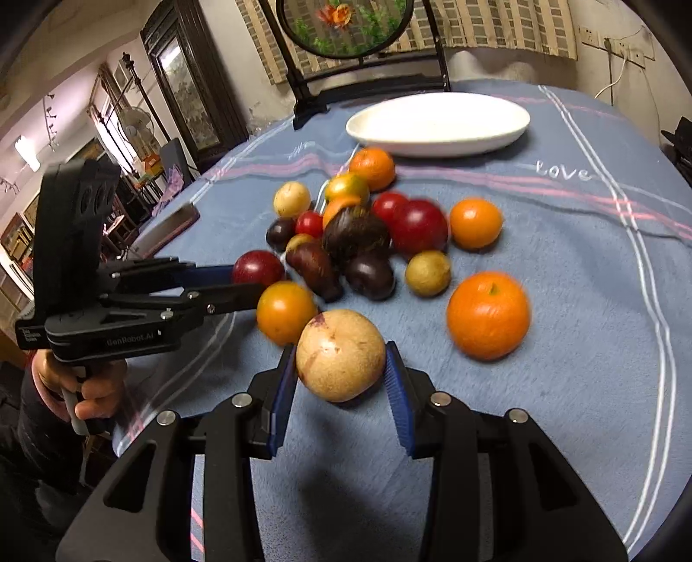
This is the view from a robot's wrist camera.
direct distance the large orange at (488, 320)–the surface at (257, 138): 0.62 m
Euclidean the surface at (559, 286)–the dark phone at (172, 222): 0.50 m
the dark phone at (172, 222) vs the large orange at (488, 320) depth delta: 0.27 m
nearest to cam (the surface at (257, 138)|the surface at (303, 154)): the surface at (303, 154)
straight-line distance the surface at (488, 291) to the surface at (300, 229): 0.15 m
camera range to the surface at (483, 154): 0.24 m
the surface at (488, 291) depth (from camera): 0.11 m
